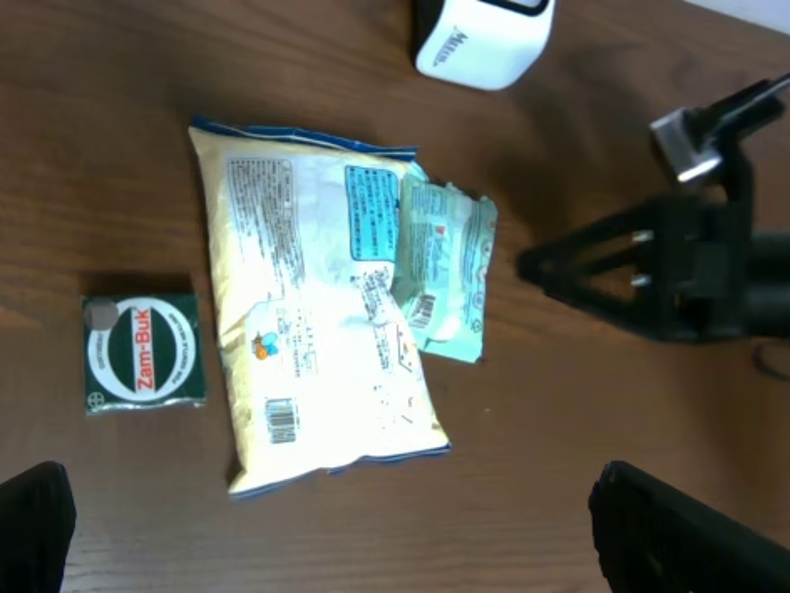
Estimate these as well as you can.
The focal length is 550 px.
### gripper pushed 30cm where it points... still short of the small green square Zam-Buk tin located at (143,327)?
No

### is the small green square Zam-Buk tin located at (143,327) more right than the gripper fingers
No

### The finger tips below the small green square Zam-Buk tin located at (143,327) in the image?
Yes

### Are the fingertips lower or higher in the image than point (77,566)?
Higher

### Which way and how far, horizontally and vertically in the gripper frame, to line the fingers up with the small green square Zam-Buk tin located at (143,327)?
10.0cm left and 6.9cm down

